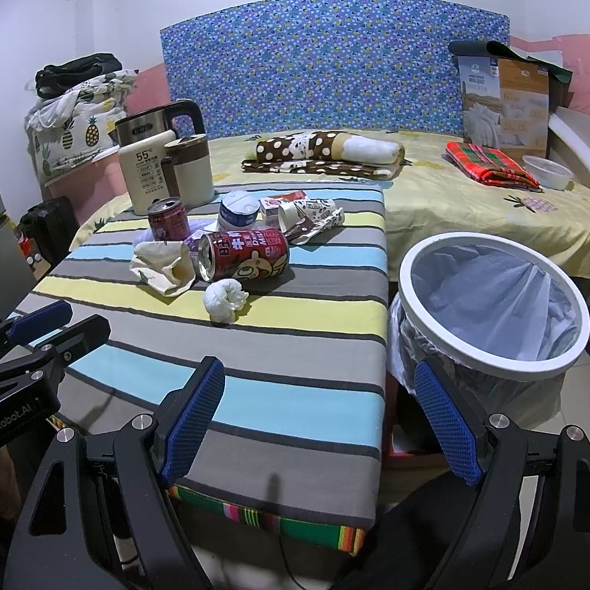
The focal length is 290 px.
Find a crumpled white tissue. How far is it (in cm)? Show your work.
Position in the image: (224, 299)
Edge pixels: (211, 321), (235, 280)
Apparent span = √((235 - 211)² + (321 - 280)²) = 48 px
True span ≈ 4.6 cm
Distance = focal length · true span / apparent span = 290 · 4.6 / 48 = 27.8 cm
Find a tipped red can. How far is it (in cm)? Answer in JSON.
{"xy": [245, 259], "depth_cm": 27.8}
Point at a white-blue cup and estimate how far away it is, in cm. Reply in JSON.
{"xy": [239, 211], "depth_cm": 33.9}
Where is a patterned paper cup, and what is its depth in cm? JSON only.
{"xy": [307, 211], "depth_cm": 39.4}
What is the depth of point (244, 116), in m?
1.403
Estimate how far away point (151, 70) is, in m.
1.158
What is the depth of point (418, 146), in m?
1.154
